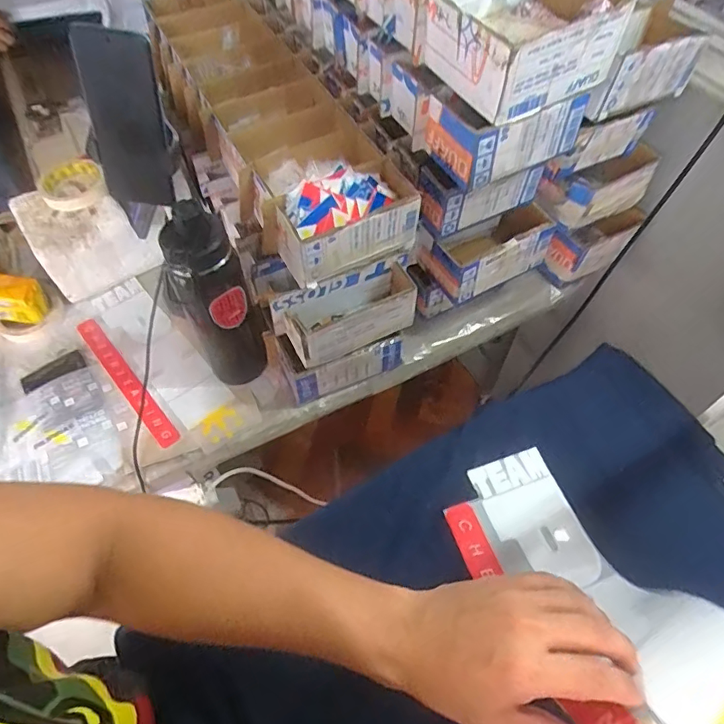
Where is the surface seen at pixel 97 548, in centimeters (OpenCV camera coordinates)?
(-15.6, 11.0, 30.3)

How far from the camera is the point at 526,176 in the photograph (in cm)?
63.4

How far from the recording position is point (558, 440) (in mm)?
526

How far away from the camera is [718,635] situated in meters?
0.31

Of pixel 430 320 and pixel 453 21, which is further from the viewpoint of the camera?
pixel 430 320

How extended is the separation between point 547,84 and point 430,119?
0.421ft

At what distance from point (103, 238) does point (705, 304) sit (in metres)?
0.88

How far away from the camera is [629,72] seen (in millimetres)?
586

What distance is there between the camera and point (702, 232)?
716 mm

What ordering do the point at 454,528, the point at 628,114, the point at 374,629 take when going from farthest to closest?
1. the point at 628,114
2. the point at 454,528
3. the point at 374,629

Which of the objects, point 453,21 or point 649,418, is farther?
point 649,418

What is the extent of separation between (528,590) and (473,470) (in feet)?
0.61

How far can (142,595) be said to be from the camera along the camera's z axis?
0.32 metres

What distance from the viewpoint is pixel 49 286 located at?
2.751 ft

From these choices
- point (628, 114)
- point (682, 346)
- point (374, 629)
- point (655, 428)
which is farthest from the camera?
point (682, 346)

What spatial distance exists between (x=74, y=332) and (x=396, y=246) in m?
0.52

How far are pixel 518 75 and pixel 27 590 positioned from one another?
1.772ft

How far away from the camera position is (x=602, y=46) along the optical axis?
508mm

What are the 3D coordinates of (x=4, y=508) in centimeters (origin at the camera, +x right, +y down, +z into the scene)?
(-19.2, 7.9, 27.7)

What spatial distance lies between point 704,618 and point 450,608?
158mm

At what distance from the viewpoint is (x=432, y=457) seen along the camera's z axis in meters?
0.51

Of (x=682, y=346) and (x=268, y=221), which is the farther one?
(x=682, y=346)

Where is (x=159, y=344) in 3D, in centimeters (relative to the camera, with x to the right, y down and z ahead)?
(-30.3, -2.6, 76.9)
